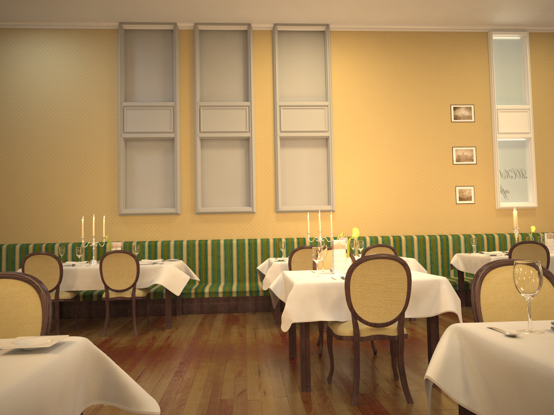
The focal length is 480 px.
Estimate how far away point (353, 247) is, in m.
3.86
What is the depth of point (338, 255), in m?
3.94
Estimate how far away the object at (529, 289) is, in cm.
155.7
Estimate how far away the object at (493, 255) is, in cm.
610.0
